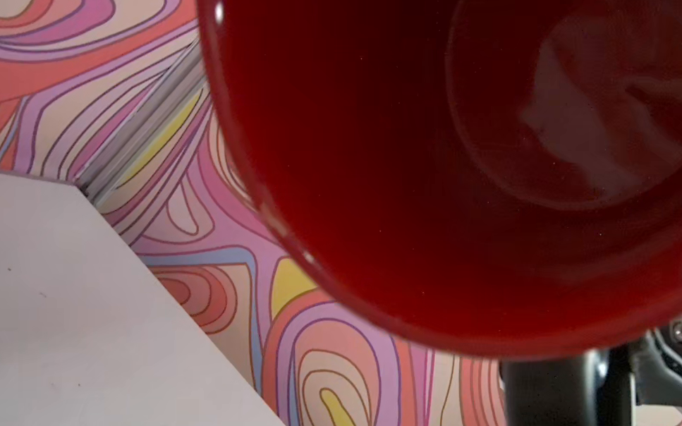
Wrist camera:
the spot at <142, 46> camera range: 0.73 m
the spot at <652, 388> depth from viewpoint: 0.14 m
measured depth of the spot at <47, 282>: 0.55 m
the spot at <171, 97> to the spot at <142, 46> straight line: 0.09 m
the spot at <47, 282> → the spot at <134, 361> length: 0.12 m
